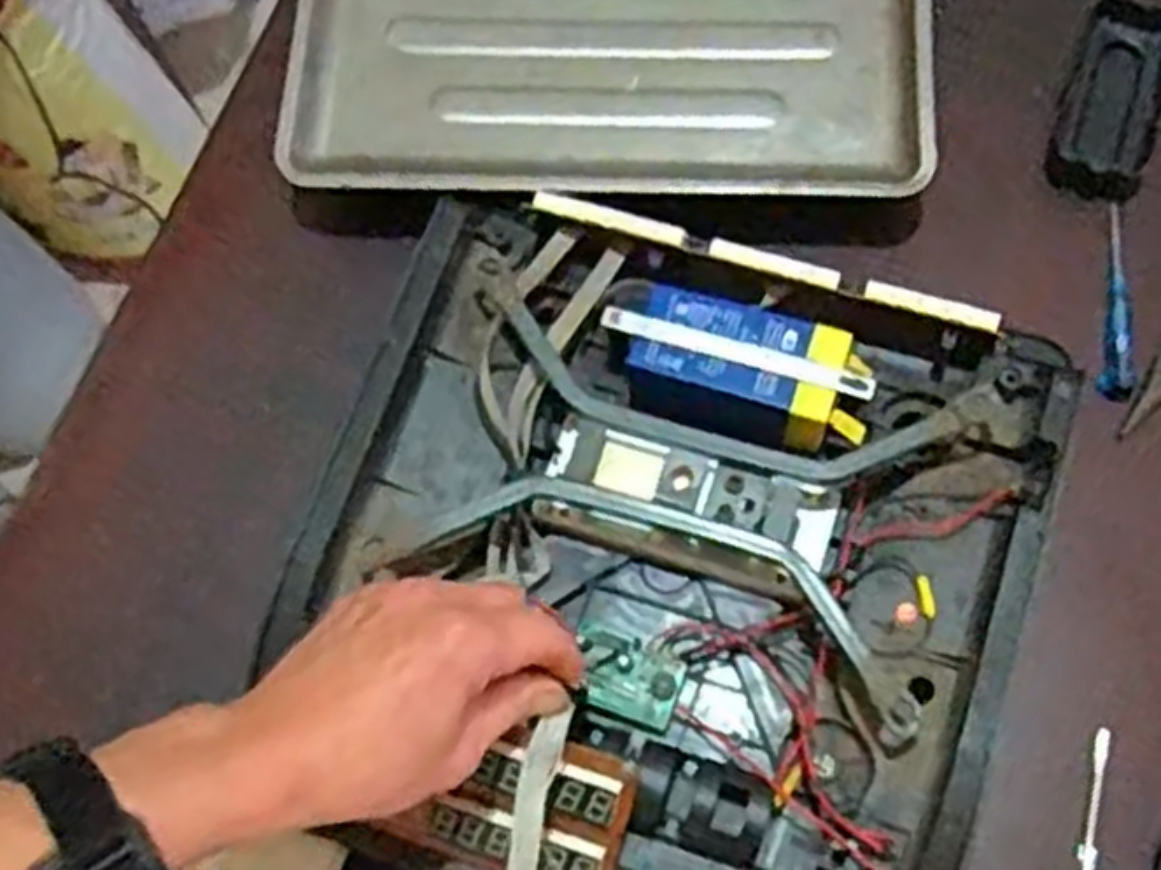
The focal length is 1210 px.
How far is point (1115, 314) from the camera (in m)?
0.624
